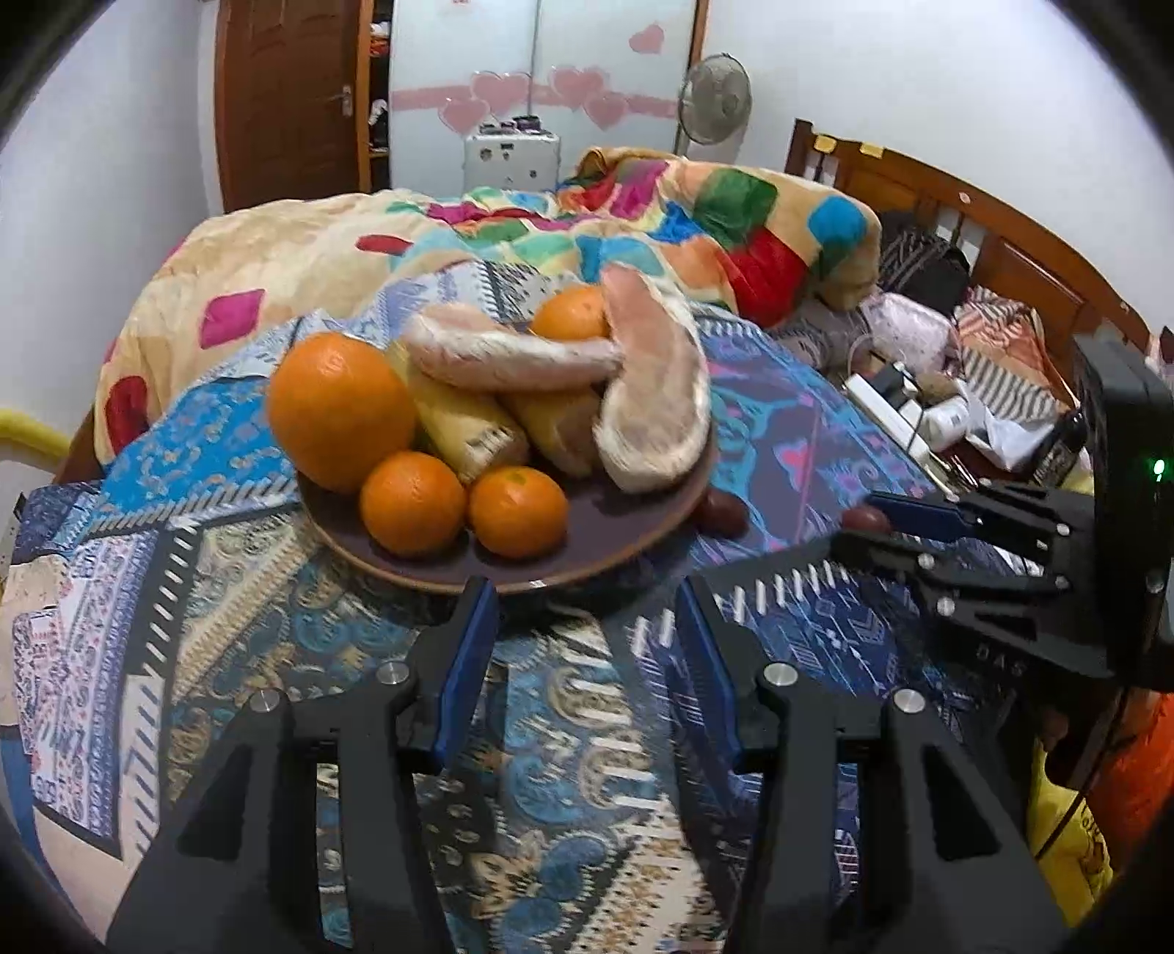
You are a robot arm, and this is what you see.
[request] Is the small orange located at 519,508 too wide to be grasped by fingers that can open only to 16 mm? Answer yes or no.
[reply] yes
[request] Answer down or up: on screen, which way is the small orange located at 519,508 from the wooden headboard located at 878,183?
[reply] down
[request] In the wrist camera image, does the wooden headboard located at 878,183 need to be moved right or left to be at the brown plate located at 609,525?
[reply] left
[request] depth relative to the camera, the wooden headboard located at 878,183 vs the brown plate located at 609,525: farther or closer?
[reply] farther
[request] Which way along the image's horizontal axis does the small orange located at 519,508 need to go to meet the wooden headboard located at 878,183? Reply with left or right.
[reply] right
